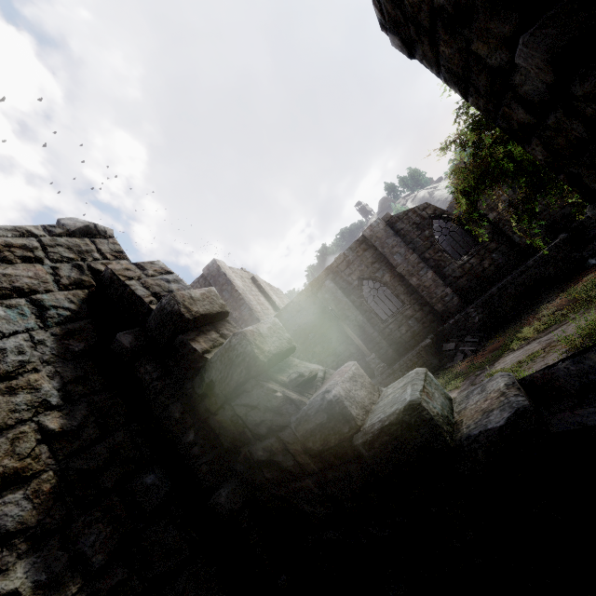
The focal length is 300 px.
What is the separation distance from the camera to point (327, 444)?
2633 millimetres

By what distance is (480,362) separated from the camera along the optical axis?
465 inches

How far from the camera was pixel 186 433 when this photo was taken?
3.22 metres

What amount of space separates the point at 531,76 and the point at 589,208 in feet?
4.41

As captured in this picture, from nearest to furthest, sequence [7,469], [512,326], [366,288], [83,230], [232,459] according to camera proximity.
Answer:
[7,469] < [232,459] < [83,230] < [512,326] < [366,288]

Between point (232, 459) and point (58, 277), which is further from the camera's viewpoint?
point (58, 277)

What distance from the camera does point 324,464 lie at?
270cm

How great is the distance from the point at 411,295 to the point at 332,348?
5.69 m

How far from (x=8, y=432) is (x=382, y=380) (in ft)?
50.5

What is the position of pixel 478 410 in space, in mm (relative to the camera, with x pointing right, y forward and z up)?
(1411, 2334, -879)

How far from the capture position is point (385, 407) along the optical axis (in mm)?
2582

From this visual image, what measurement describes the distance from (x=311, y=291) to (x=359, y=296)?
10.1 ft

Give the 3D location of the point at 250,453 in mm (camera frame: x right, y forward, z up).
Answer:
(-499, 3104, -1615)

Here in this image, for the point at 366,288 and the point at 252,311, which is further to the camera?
the point at 366,288

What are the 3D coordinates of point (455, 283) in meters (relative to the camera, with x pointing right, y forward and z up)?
(8.90, 16.80, 0.81)

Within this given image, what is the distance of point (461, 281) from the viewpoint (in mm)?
16734

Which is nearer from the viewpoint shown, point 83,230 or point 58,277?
point 58,277

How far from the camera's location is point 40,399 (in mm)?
2867

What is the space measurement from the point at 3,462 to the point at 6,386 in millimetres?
689

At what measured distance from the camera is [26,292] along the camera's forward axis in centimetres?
343

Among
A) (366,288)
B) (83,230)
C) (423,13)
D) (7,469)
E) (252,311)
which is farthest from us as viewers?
(366,288)

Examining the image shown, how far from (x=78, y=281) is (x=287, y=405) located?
3.27 m

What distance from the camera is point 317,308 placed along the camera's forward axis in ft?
62.4
